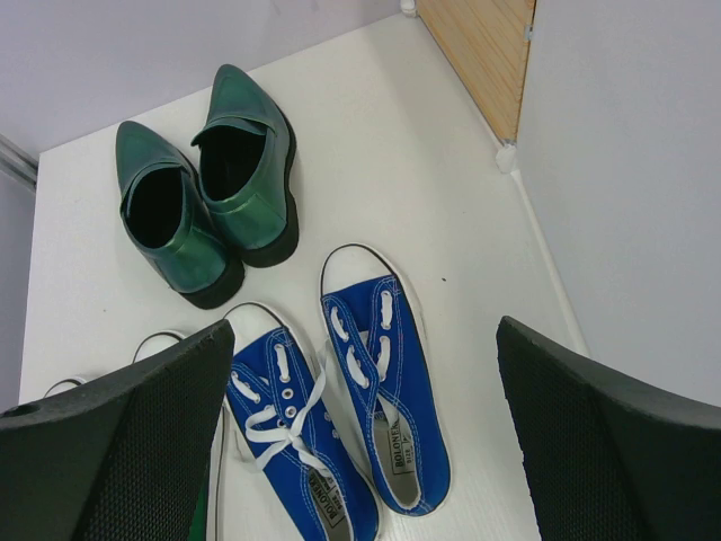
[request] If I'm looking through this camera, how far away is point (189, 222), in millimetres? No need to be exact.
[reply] Close to 422 mm.
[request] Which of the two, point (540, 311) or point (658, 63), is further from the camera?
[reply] Point (540, 311) is deeper.
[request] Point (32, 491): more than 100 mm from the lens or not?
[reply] No.
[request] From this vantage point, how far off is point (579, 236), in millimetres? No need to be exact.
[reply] Looks like 364 mm.
